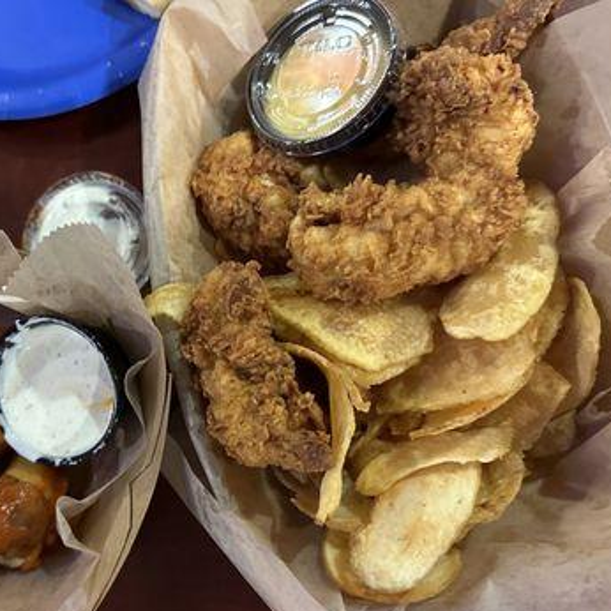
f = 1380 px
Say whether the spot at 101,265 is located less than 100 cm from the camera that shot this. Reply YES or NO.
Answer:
YES
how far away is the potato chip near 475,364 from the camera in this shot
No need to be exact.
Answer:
56 cm or so.
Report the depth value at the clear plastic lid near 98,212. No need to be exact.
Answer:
Around 66 cm.
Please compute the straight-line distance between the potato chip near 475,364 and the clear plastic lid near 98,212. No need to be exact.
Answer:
approx 20 cm
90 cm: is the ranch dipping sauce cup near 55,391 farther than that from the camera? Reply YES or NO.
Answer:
NO
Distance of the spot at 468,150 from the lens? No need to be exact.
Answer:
About 56 cm.
